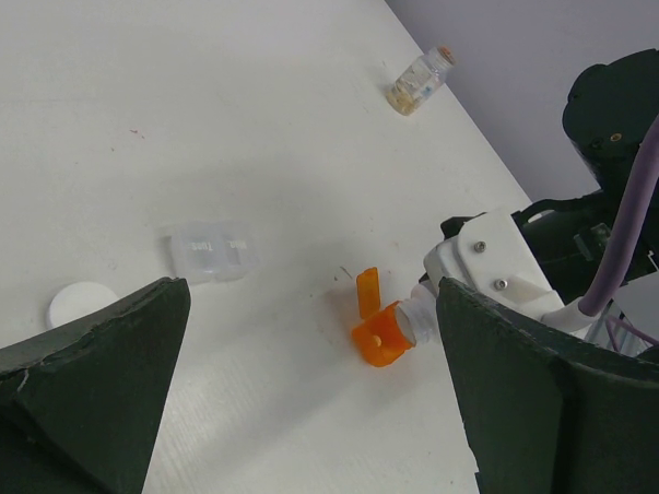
lateral move to align with the white disc at (80, 300) = Left: 14.1 centimeters
remaining stroke from the jaw tips to the white disc at (80, 300) = 5.2 centimeters
